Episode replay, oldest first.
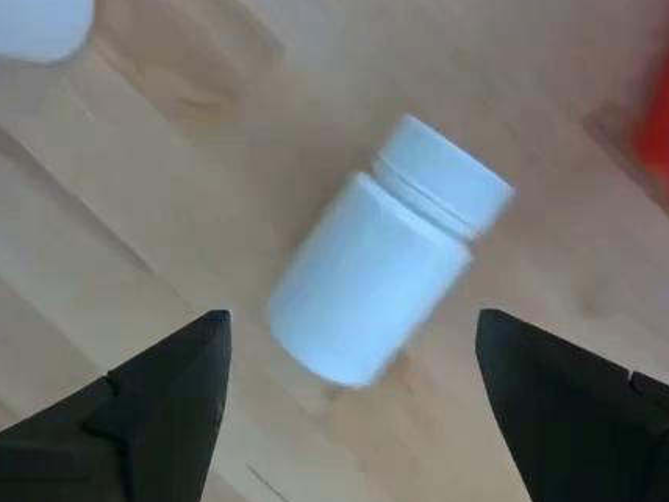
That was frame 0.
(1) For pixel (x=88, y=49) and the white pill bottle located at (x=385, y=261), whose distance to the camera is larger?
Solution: pixel (x=88, y=49)
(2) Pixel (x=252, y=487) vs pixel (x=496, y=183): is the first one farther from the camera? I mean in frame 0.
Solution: yes
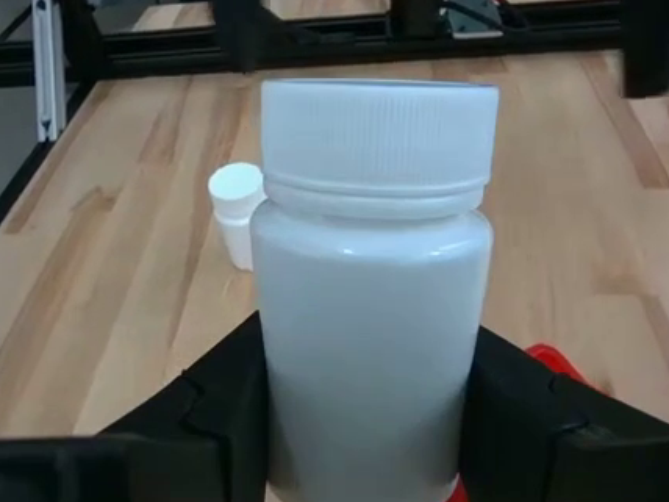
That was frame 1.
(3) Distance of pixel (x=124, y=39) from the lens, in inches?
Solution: 22.5 inches
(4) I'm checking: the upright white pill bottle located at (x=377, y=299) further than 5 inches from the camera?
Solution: no
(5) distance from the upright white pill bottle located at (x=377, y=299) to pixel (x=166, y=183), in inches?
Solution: 15.9 inches
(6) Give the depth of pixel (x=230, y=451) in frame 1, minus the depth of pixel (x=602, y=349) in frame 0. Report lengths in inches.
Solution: -4.2 inches
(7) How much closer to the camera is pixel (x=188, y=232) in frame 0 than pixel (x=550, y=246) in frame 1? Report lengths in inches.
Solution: 7.1 inches
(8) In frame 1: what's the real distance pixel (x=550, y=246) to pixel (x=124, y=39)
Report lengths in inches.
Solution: 19.9 inches
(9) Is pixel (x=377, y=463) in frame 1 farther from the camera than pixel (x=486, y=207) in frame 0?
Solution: no
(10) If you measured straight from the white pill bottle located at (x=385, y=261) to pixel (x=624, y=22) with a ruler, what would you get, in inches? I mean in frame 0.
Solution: 3.8 inches
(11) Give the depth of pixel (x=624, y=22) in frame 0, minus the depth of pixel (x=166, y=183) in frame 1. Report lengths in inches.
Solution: -11.5 inches
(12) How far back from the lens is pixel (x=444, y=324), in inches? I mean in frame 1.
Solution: 2.8 inches
